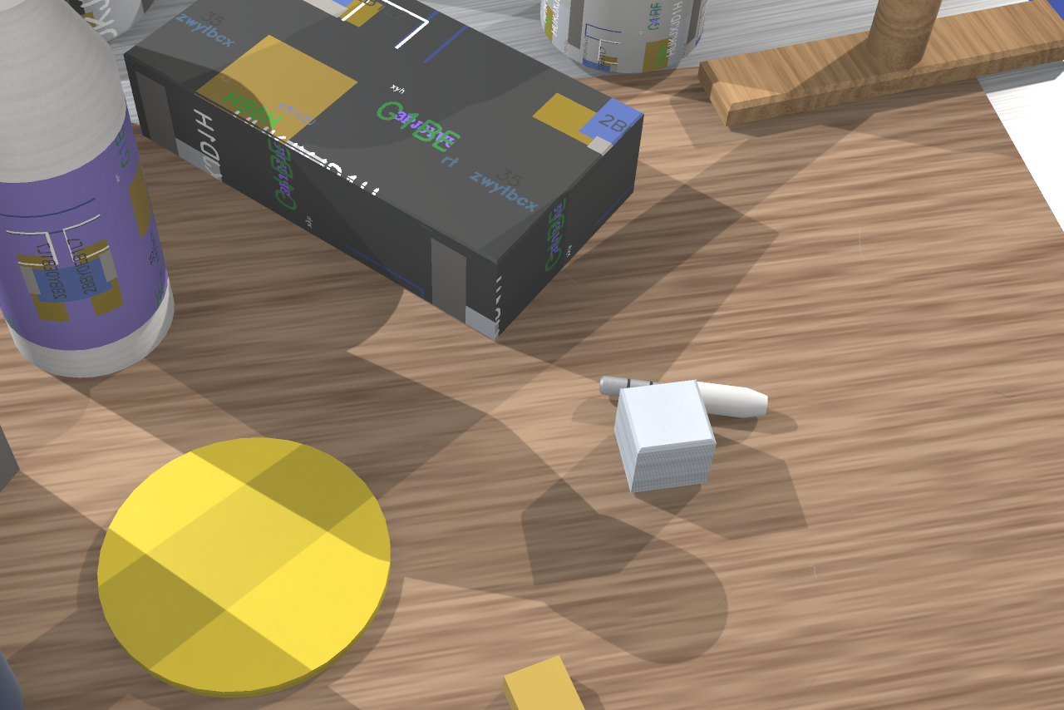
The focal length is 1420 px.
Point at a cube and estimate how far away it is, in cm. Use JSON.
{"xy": [664, 436], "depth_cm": 44.3}
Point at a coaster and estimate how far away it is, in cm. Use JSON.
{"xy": [244, 567], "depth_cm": 43.3}
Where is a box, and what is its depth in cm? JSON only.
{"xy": [394, 140], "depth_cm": 49.5}
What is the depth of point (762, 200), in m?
0.543
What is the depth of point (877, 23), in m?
0.568
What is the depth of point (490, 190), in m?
0.482
